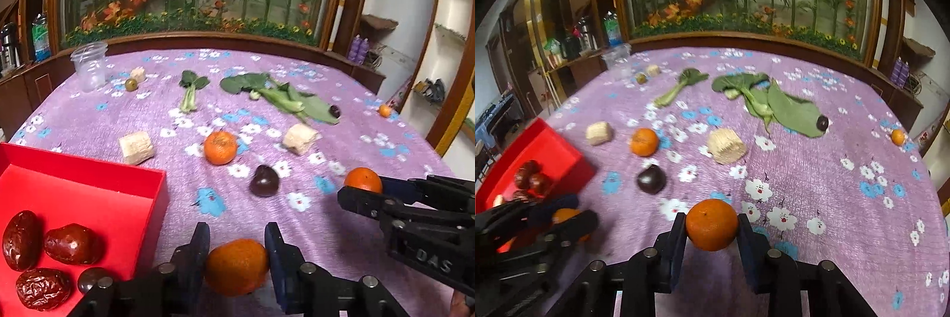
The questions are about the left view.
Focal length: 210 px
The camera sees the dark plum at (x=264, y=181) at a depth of 171 millimeters.
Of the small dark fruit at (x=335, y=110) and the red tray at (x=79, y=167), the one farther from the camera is the small dark fruit.
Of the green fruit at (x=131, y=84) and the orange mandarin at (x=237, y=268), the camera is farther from the green fruit.
